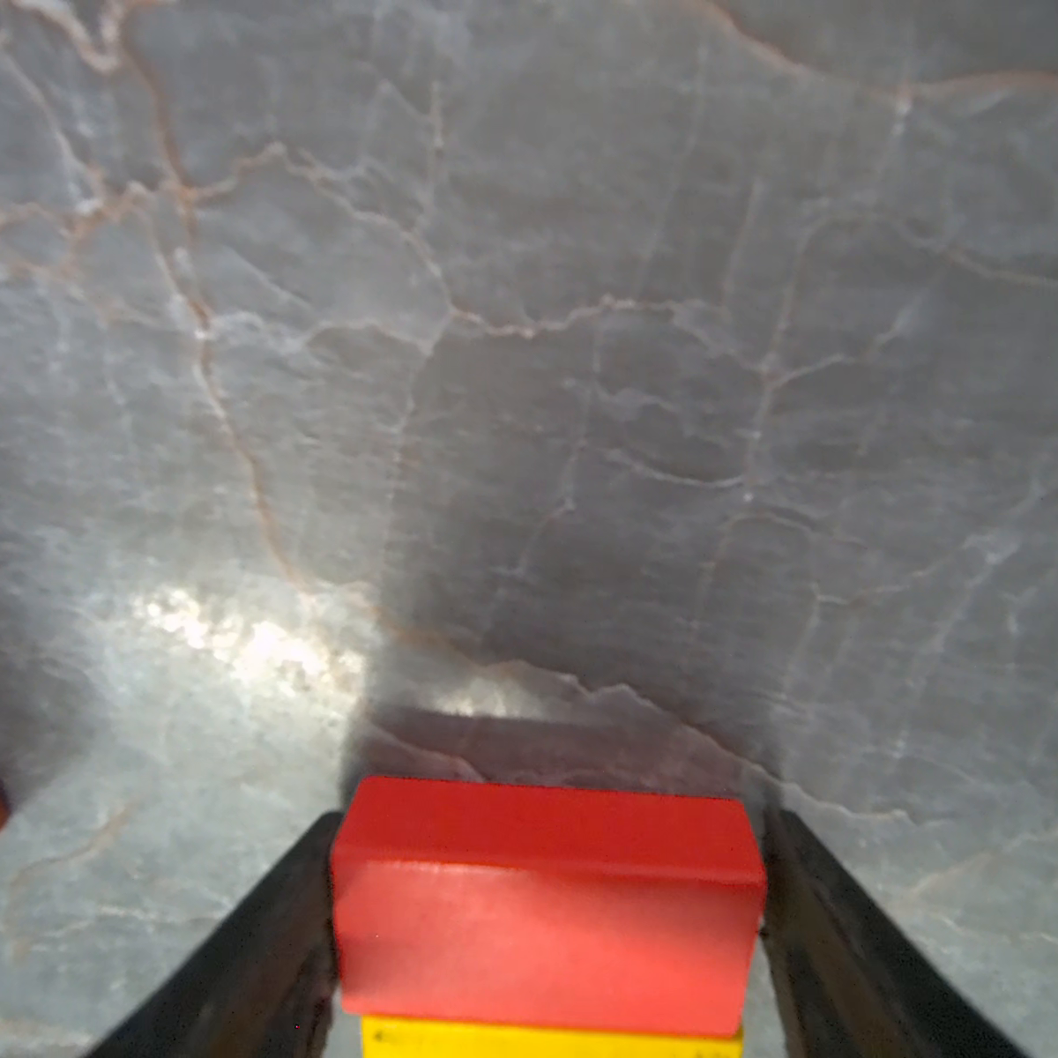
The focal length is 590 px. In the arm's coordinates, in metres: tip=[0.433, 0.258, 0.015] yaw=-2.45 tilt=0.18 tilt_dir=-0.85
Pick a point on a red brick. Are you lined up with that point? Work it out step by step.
Red brick: pixel (547, 906)
Where the gripper would land: (550, 857)
Offset right in the picture ≈ 0.000 m
Offset up in the picture ≈ 0.006 m, after correcting for the viewing angle (in raw pixels, the point is below the landing spot)
Picture right, in the arm's axes = (cos(yaw), sin(yaw)) = (cos(-2.45), sin(-2.45)) = (-0.770, -0.638)
Picture up, in the arm's axes = (-sin(yaw), cos(yaw)) = (0.638, -0.770)
Move = offset right * picture right + offset up * picture up = 0.000 * (-0.770, -0.638) + 0.006 * (0.638, -0.770) = (0.004, -0.005) m
Target = tip + move = (0.433, 0.258) + (0.004, -0.005) = (0.437, 0.253) m
Length of the move = sqrt(0.004^2 + (-0.005)^2) = 0.006 m
Lined up (within 0.02 m)? 0.006 < 0.02, so yes
